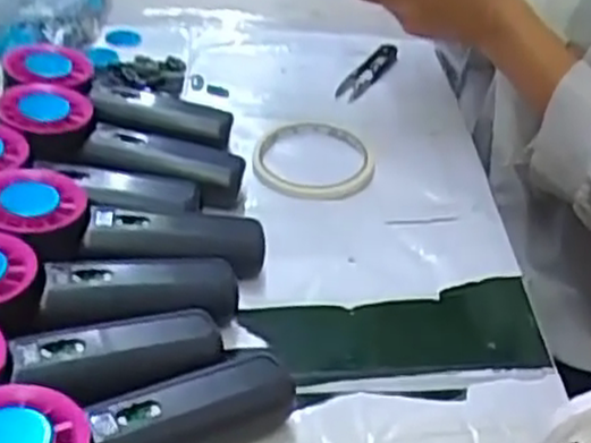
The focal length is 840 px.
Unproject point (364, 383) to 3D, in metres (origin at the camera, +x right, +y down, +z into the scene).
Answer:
(0.037, 0.085, 0.444)

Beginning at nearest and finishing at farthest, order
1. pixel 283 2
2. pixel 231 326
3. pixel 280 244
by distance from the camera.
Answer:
pixel 231 326 → pixel 280 244 → pixel 283 2

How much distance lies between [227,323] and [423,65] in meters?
0.359

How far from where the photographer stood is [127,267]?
0.454 meters

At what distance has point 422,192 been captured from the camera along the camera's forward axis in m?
0.584

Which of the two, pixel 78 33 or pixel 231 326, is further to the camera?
pixel 78 33

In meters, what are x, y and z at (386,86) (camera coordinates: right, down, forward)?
(0.077, -0.115, 0.713)

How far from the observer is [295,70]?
0.718 meters

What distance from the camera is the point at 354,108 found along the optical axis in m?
0.679

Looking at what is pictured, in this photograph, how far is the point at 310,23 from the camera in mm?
777

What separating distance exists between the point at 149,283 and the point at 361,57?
36.4 centimetres

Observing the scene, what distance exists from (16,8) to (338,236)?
335 mm

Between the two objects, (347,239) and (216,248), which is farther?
(347,239)

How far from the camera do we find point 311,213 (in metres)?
0.565

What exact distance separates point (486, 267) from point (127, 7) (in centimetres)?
53.7

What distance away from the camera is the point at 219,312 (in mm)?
470

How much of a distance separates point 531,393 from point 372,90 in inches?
13.22

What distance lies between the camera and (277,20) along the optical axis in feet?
2.528

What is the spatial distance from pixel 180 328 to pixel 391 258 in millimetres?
157

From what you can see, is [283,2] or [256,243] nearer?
[256,243]

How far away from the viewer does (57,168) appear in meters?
0.513

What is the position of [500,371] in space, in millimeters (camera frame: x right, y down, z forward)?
(111, 81, 452)

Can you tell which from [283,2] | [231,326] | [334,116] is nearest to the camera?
[231,326]
